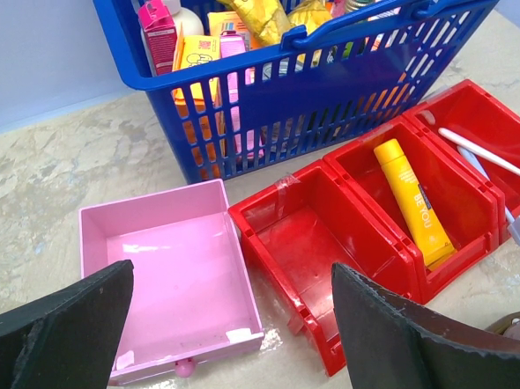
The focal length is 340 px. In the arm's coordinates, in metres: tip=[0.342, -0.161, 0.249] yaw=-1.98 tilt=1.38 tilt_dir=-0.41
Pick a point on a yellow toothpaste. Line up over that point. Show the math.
Yellow toothpaste: at (429, 235)
Going straight down, the gripper lands at: (241, 342)
Offset right in the image: about 0.215 m
Offset up in the image: about 0.124 m
Image right, in the arm's axes = (cos(yaw), sin(yaw)) = (cos(-1.98), sin(-1.98)) = (-0.398, -0.917)
Image up, in the arm's axes = (-sin(yaw), cos(yaw)) = (0.917, -0.398)
Move = offset right * image right + offset up * image up = 0.215 * (-0.398, -0.917) + 0.124 * (0.917, -0.398) = (0.028, -0.247) m
Target = tip + move = (0.342, -0.161) + (0.028, -0.247) = (0.370, -0.408) m
Distance to move = sqrt(0.028^2 + (-0.247)^2) = 0.249 m
Lined up before moving (within 0.02 m)? 0.249 >= 0.02, so no
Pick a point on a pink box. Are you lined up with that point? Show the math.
Pink box: at (157, 22)
Going straight down, the gripper lands at: (241, 342)
Offset right in the image: about -0.084 m
Offset up in the image: about 0.289 m
Image right, in the arm's axes = (cos(yaw), sin(yaw)) = (cos(-1.98), sin(-1.98)) = (-0.398, -0.917)
Image up, in the arm's axes = (-sin(yaw), cos(yaw)) = (0.917, -0.398)
Move = offset right * image right + offset up * image up = -0.084 * (-0.398, -0.917) + 0.289 * (0.917, -0.398) = (0.298, -0.038) m
Target = tip + move = (0.342, -0.161) + (0.298, -0.038) = (0.640, -0.199) m
Distance to move = sqrt(0.298^2 + (-0.038)^2) = 0.300 m
Lined up (within 0.02 m)? 0.300 >= 0.02, so no
